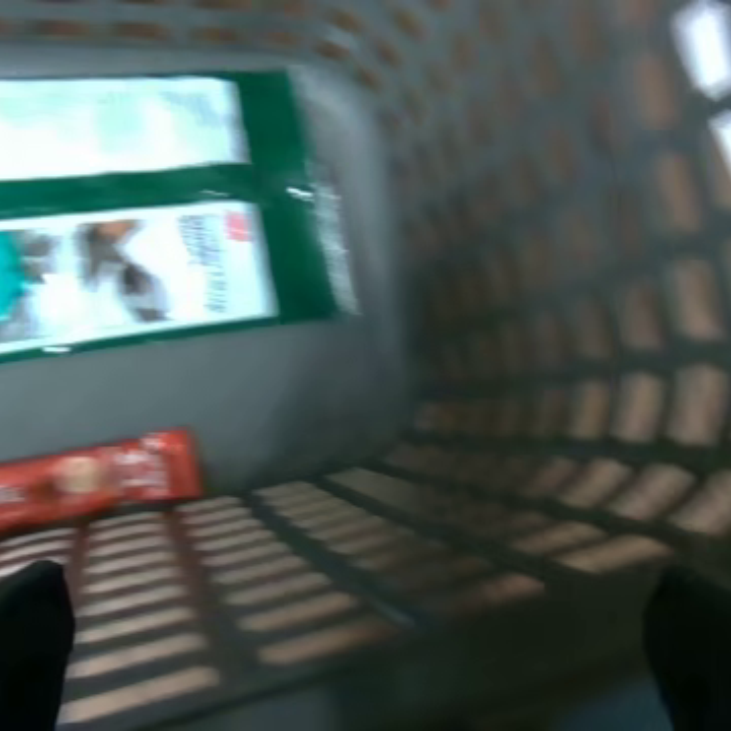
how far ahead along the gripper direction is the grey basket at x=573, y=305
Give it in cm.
19

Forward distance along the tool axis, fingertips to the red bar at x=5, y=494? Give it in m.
0.17

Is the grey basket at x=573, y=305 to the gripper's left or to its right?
right

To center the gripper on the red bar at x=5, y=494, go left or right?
left

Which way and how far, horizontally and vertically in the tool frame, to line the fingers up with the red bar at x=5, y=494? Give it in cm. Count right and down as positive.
(-15, 11)

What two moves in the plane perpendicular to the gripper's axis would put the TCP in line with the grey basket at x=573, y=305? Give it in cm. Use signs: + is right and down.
(9, 3)

